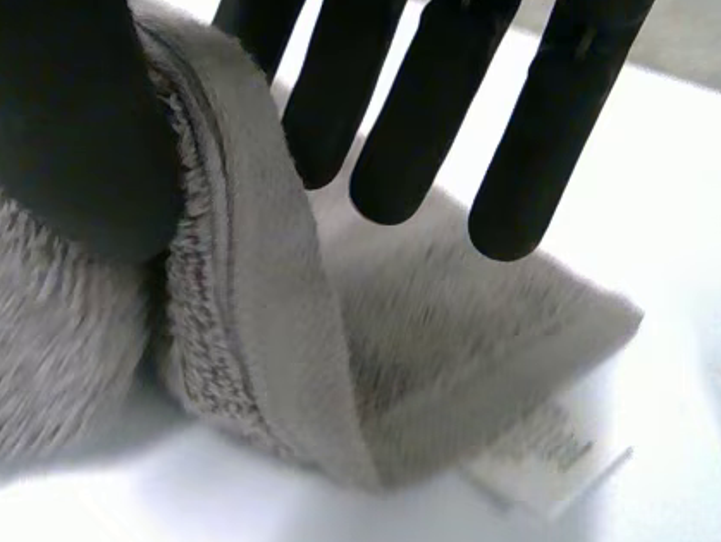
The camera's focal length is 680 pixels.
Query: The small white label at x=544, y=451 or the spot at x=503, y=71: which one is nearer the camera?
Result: The small white label at x=544, y=451.
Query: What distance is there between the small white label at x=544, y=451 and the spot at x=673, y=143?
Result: 28.3 cm.
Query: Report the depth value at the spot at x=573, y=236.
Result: 28.0 cm.
